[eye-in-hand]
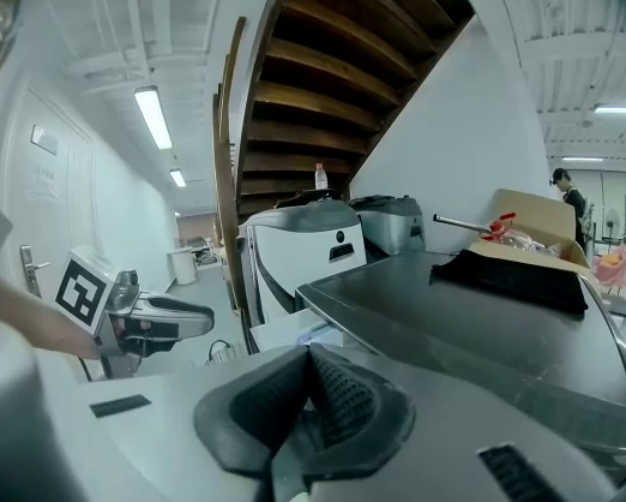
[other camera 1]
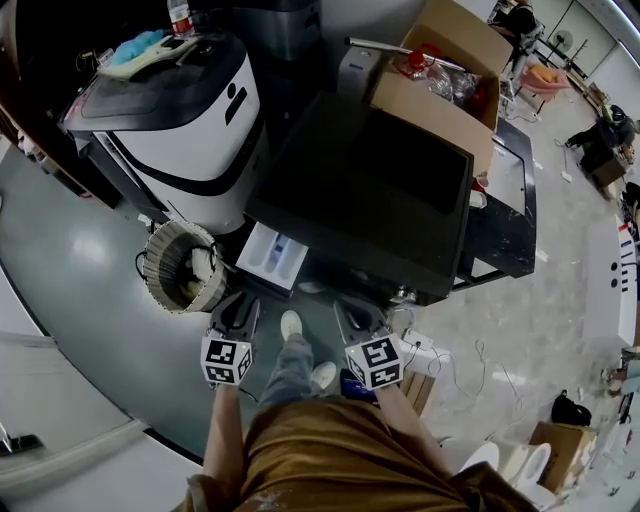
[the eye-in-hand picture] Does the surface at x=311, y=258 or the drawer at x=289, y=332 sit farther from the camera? The surface at x=311, y=258
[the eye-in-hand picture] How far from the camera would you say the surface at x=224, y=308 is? 90.7 inches
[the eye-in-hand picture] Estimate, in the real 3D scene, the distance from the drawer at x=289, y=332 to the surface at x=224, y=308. 93.1 inches
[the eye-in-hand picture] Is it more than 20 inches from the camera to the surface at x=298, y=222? Yes
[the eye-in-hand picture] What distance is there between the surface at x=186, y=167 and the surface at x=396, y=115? 153.1 inches
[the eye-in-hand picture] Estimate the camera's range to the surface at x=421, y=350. 7.0 inches
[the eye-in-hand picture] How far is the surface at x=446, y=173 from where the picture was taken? 44.5 inches
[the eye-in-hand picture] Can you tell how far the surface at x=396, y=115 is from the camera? 50.6 inches
